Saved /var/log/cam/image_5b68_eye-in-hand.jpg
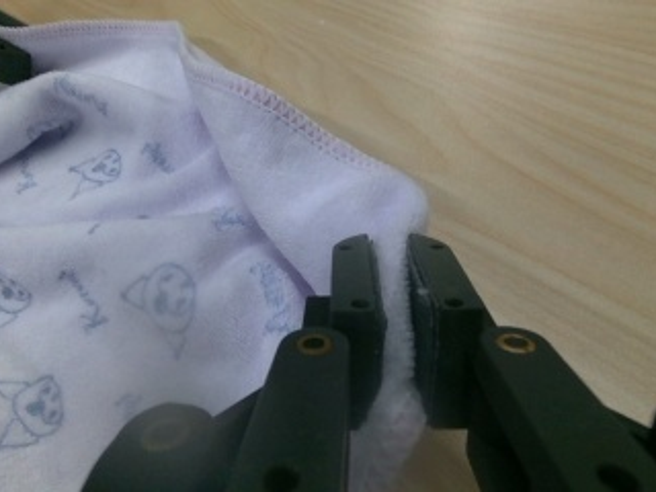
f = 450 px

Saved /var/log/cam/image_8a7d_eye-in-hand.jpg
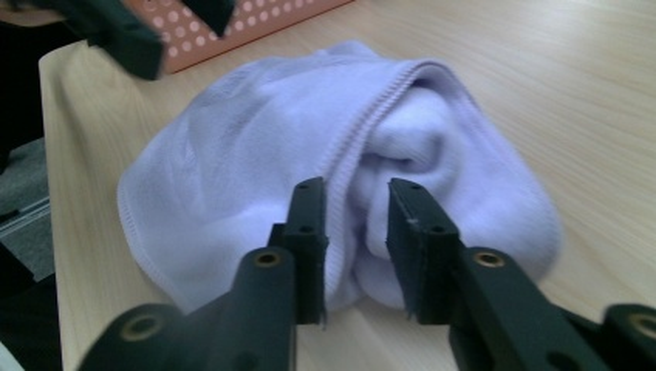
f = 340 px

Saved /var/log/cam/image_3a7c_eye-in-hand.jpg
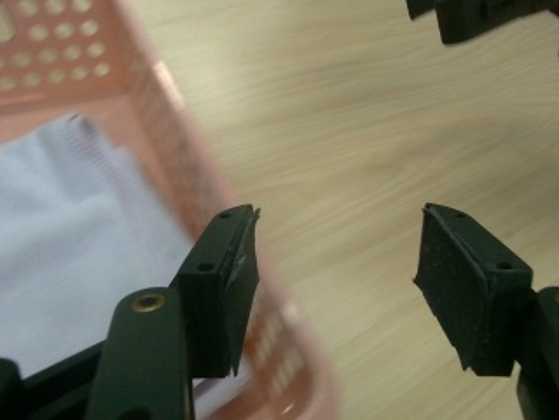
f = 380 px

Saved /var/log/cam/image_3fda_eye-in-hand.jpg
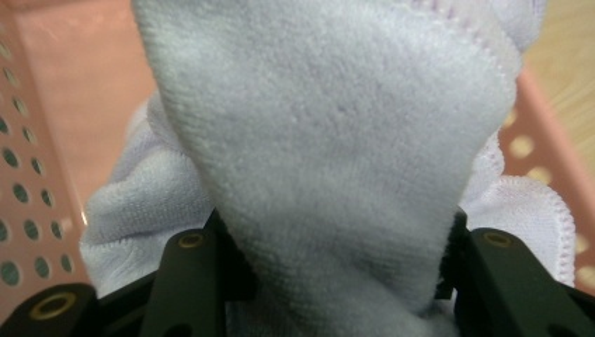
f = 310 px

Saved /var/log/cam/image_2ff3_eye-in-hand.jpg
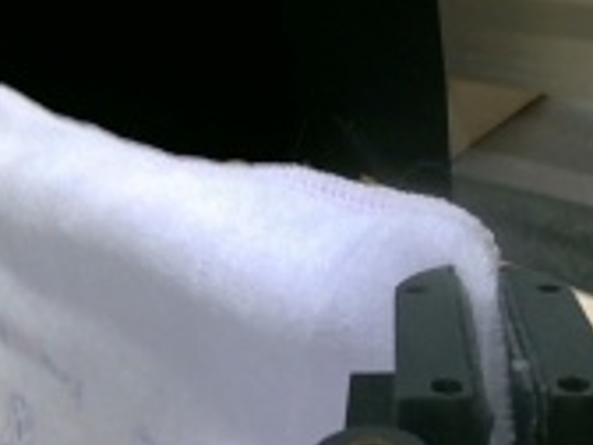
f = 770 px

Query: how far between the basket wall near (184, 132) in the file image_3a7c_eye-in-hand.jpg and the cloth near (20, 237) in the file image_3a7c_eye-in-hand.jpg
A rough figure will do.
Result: roughly 0.12 m
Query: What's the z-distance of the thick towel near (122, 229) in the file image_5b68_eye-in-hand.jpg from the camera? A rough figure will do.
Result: roughly 0.17 m
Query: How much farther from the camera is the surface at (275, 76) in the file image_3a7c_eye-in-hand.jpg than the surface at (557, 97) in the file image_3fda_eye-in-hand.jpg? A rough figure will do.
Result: 0.10 m
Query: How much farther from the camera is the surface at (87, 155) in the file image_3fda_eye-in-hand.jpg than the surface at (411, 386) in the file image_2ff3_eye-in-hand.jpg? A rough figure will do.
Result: 0.09 m
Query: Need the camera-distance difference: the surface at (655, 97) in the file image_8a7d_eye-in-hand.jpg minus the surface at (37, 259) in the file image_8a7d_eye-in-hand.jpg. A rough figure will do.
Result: roughly -0.81 m
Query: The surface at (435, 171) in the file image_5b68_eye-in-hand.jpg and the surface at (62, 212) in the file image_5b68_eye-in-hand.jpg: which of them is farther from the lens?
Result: the surface at (62, 212) in the file image_5b68_eye-in-hand.jpg
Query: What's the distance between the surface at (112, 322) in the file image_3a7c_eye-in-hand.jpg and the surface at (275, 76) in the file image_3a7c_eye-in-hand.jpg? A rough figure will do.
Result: roughly 0.32 m
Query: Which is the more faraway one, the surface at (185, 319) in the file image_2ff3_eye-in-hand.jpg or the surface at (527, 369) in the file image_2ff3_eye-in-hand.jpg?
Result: the surface at (185, 319) in the file image_2ff3_eye-in-hand.jpg
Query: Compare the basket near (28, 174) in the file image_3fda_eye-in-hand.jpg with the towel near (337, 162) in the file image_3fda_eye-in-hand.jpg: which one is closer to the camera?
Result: the towel
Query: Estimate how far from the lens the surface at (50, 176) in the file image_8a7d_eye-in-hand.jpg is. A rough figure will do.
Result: roughly 0.27 m
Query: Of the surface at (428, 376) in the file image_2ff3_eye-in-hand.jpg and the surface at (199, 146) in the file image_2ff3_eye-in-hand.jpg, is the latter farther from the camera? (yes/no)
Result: yes
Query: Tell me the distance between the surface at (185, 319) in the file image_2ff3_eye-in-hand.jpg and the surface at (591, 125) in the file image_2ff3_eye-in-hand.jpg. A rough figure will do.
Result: roughly 1.96 m
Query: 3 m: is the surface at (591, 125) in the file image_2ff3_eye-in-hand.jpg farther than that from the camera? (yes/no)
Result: no
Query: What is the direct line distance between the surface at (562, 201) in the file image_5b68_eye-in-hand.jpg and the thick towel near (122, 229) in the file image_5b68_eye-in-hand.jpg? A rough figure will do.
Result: roughly 0.15 m
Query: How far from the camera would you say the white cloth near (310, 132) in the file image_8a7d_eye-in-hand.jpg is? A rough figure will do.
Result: roughly 0.14 m
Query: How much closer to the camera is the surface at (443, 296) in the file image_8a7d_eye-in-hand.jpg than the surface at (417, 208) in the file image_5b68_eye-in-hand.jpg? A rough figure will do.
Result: 0.05 m
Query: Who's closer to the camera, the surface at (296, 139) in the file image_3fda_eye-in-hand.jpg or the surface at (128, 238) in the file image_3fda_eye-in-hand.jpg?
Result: the surface at (296, 139) in the file image_3fda_eye-in-hand.jpg
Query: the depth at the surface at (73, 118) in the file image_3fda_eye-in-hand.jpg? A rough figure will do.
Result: roughly 0.16 m
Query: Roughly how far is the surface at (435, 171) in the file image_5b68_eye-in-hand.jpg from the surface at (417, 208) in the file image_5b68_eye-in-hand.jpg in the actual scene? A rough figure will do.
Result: roughly 0.03 m
